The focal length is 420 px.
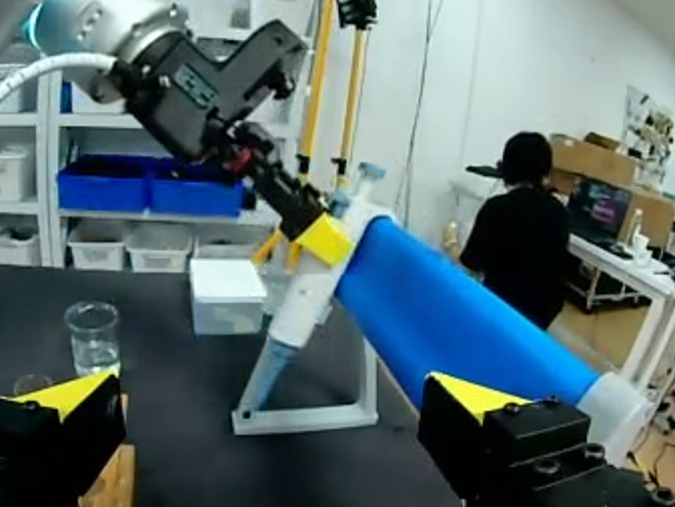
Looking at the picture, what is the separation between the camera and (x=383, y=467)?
40.4 cm

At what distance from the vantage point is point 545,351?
0.500 ft

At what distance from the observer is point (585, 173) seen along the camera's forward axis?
2.85 m

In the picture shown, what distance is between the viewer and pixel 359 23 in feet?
5.95

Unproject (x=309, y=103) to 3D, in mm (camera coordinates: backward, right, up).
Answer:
(-1716, -109, 636)

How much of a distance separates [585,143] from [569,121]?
350 mm

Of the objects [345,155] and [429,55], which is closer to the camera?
[345,155]

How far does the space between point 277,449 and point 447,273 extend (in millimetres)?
296

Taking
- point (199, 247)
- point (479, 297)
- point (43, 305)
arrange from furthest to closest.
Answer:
point (199, 247) > point (43, 305) > point (479, 297)

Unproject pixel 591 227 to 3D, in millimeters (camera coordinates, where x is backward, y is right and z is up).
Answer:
(-1790, 1248, 105)

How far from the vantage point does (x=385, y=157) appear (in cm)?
260.9

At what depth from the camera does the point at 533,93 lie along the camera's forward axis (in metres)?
2.81

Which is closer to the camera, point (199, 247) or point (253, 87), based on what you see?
point (253, 87)

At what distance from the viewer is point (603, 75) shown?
2.99 metres

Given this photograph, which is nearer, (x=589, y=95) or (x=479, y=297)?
(x=479, y=297)

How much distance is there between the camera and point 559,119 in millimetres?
2972

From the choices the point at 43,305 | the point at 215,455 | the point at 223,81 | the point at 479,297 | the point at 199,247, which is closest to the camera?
the point at 479,297

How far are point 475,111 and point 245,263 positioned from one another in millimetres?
2516

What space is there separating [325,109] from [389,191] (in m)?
0.69

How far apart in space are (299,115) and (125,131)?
980 millimetres

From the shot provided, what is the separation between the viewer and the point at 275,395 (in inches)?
19.28

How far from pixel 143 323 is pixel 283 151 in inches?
74.43

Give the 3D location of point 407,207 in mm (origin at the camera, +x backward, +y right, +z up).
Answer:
(-2791, 471, 302)
